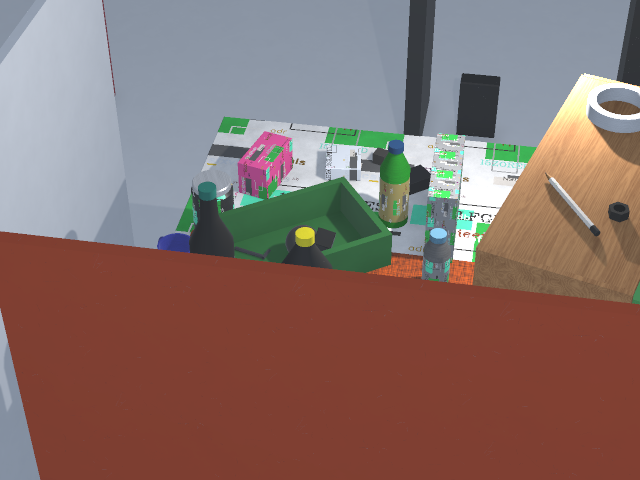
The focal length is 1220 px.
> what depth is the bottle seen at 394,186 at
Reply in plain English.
The bottle seen at 394,186 has a depth from the camera of 7.7ft.
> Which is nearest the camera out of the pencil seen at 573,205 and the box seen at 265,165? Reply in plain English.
Measured from the camera, the closer of the pencil seen at 573,205 and the box seen at 265,165 is the pencil.
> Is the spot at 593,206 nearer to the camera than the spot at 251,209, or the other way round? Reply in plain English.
Of the spot at 251,209 and the spot at 593,206, the shallower in depth is the spot at 593,206.
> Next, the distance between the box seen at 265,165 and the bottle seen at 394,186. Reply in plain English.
A straight line from the box seen at 265,165 to the bottle seen at 394,186 would be 0.9ft long.
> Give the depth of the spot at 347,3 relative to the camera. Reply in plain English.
The range from the camera to the spot at 347,3 is 15.1ft.
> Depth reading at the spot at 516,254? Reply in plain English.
The range from the camera to the spot at 516,254 is 5.3ft.
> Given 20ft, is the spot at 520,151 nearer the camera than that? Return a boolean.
true
